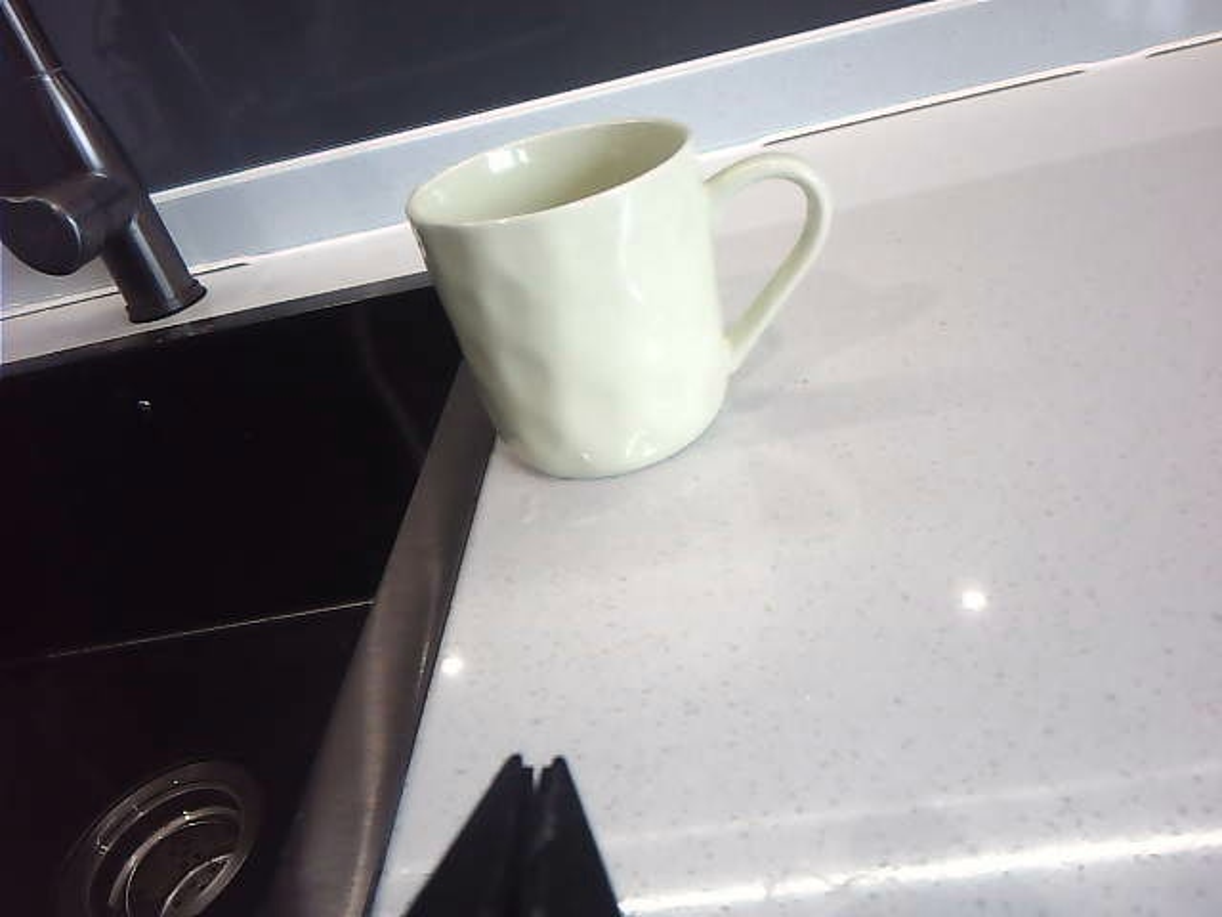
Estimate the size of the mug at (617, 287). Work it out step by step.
Actual span: about 12.4 cm
Endpoints: (462, 351), (829, 201)
Apparent span = sqrt((829 - 462)^2 + (351 - 201)^2) = 396 px
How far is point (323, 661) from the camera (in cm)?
55.0
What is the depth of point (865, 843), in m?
0.166
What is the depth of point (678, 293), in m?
0.258
